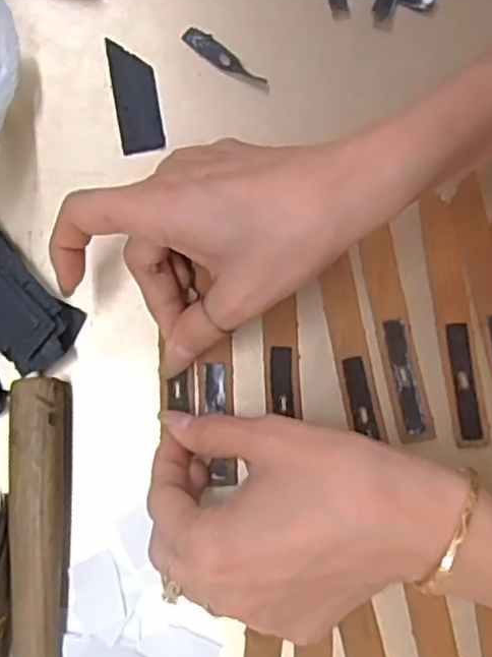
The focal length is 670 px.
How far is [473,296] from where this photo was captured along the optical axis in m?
0.329

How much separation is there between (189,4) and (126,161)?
9.6 centimetres

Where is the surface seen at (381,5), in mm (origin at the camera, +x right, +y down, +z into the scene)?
(72, -171, 353)

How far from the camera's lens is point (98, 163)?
34.3 cm

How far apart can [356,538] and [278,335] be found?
110 millimetres

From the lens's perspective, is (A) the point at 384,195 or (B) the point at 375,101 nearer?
(A) the point at 384,195

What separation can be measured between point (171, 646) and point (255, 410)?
0.362 feet

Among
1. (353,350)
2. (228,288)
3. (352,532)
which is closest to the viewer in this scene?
(352,532)

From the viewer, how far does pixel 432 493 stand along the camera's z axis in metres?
0.246

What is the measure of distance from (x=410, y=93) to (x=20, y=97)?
206 millimetres

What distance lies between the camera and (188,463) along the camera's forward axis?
0.299 meters

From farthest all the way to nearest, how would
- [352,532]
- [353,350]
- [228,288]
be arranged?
[353,350] > [228,288] > [352,532]

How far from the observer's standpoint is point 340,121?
34.6 centimetres

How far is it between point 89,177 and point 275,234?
0.133 meters

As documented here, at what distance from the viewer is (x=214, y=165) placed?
0.267m

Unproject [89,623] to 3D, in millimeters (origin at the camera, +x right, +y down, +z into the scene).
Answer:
(-69, 131, 303)

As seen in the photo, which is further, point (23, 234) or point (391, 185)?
point (23, 234)

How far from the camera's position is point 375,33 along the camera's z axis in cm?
35.5

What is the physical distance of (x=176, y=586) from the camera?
280 millimetres

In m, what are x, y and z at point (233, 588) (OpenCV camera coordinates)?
(-0.005, 0.095, 0.250)

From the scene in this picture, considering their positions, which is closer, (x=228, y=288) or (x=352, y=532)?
(x=352, y=532)

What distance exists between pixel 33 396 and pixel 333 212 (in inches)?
6.21

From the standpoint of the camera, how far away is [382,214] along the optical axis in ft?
0.841
